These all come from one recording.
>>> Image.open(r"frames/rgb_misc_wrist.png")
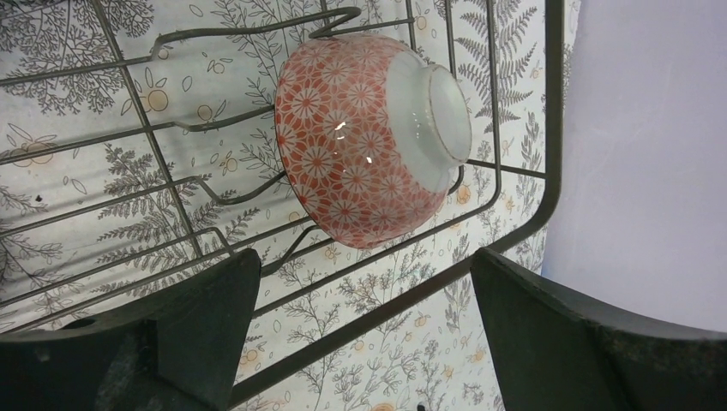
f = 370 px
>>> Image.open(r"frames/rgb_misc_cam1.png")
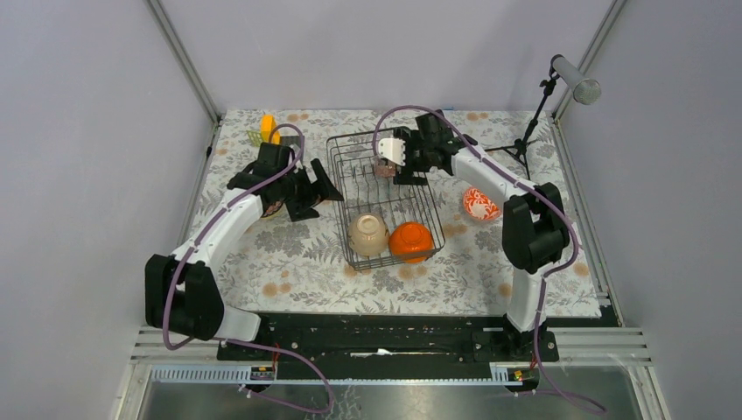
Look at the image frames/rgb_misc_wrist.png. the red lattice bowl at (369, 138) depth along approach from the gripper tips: 3.9 cm
